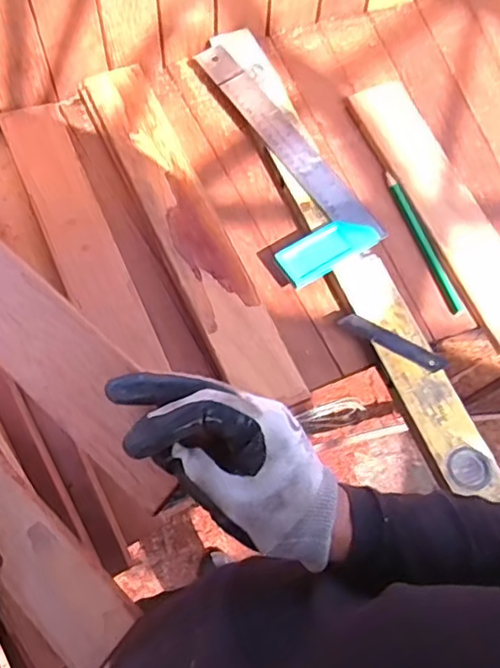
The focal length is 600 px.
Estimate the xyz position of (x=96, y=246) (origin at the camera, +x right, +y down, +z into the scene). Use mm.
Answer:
(-155, -86, 598)

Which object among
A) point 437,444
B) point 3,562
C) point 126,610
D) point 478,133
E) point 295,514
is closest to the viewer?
point 295,514

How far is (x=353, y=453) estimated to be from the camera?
140.6 centimetres

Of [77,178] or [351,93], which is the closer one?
[77,178]

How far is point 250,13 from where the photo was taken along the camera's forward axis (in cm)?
72.5

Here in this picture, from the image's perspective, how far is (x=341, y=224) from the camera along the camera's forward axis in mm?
608

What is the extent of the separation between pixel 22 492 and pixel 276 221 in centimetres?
37.8

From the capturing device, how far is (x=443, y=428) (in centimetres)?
54.6

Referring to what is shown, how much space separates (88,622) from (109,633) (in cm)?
1.6

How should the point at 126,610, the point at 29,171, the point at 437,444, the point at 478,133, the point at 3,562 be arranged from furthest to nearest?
the point at 478,133 → the point at 29,171 → the point at 437,444 → the point at 3,562 → the point at 126,610

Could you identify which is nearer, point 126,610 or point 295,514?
point 295,514

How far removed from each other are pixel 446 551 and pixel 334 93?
21.36 inches

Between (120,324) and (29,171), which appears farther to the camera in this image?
(29,171)

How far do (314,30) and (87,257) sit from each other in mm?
407

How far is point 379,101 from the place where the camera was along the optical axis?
710 mm

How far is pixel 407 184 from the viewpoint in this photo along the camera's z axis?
66.6cm

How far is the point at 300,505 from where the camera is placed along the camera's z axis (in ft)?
1.102

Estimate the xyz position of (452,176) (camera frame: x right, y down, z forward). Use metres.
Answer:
(0.211, -0.164, 0.678)

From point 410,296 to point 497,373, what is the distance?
1013 mm

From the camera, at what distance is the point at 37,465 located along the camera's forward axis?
0.480 meters

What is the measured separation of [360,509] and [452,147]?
1.552 ft

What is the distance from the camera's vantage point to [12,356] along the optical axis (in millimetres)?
404

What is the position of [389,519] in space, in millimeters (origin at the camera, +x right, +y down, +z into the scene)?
(84, 113, 365)
